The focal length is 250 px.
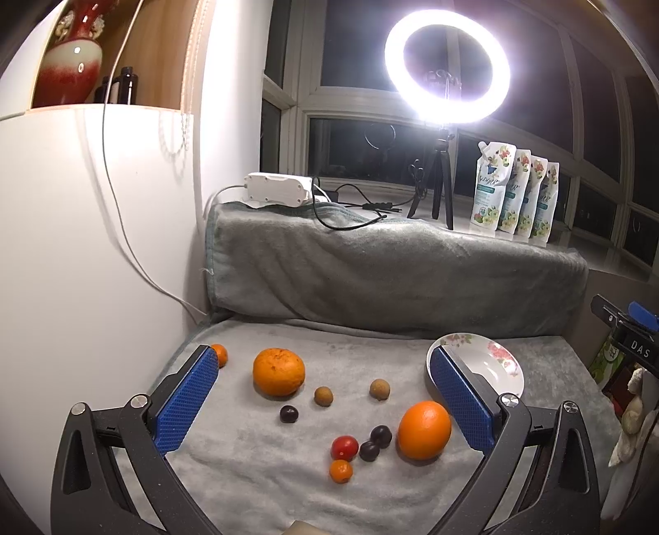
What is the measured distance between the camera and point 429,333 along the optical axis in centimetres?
44.1

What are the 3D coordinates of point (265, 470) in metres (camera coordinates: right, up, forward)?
(-0.064, -0.217, 0.211)

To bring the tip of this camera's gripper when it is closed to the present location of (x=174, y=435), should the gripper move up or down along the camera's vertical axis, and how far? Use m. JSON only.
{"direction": "down", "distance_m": 0.021}

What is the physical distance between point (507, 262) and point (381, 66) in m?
1.01

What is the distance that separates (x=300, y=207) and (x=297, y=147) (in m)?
0.74

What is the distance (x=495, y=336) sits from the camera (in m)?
0.43

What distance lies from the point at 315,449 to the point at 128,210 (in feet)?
1.23

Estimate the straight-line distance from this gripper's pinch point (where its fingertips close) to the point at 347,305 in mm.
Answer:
310

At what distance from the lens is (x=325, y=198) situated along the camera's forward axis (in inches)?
17.23

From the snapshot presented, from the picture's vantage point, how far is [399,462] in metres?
0.22

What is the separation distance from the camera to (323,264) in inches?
15.95

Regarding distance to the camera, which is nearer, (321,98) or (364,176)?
(321,98)

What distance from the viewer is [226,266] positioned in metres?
0.42

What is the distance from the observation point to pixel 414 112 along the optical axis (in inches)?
35.10

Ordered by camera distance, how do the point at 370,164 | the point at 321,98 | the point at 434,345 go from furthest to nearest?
the point at 370,164, the point at 321,98, the point at 434,345

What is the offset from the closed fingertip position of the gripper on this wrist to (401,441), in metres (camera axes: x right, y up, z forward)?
(0.087, -0.154, 0.097)

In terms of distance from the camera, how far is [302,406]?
0.31 meters

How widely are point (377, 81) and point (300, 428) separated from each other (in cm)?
122.1

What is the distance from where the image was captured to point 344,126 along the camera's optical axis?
3.320 ft

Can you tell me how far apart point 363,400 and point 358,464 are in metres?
0.10

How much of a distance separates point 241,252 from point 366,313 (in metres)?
0.24

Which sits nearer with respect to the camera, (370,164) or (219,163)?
(219,163)

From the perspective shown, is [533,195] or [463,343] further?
[533,195]

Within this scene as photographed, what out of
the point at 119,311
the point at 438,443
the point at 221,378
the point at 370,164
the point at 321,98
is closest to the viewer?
the point at 438,443

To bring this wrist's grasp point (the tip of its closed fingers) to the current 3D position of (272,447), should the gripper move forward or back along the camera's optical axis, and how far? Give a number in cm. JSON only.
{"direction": "forward", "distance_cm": 11.0}

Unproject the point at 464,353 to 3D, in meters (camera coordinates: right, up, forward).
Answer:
(0.247, -0.142, 0.381)

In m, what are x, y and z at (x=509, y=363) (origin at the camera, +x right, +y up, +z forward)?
(0.319, -0.155, 0.330)
